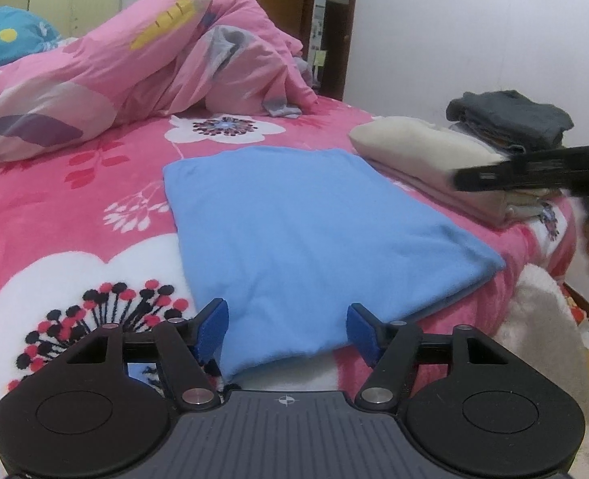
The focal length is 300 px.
how far away is the light blue folded garment at <307, 230> from the camera in this shot
Report lengths in centimeters. Answer in a sentence.
Answer: Measured from the camera, the light blue folded garment at <307, 230> is 22.4 centimetres away.
Which one's nearer, the white fluffy cloth at <541, 319> or the pink flowered bedspread at <64, 198>? Answer in a sentence.
Answer: Of the white fluffy cloth at <541, 319> and the pink flowered bedspread at <64, 198>, the lower depth value goes to the white fluffy cloth.
Compute the norm of the vector from the pink flowered bedspread at <64, 198> to the spot at <333, 324>. Report lengths in centimeters. Answer in a sentence.
Answer: A straight line from the pink flowered bedspread at <64, 198> to the spot at <333, 324> would be 31.5 centimetres long.
What is the range offset of the crumpled pink quilt at <145, 60> behind the spot at <333, 324>, in centimeters? Answer in a sentence.
Answer: From the viewpoint, the crumpled pink quilt at <145, 60> is farther than the spot at <333, 324> by approximately 29.7 centimetres.
the spot at <267, 342> vs the spot at <431, 64>, which is further away
Answer in a sentence.
Answer: In this photo, of the spot at <267, 342> and the spot at <431, 64>, the more distant one is the spot at <431, 64>.
distance camera the spot at <55, 287>
Report lengths in centimeters. Answer in a sentence.
Answer: The distance from the camera to the spot at <55, 287> is 15.4 centimetres.
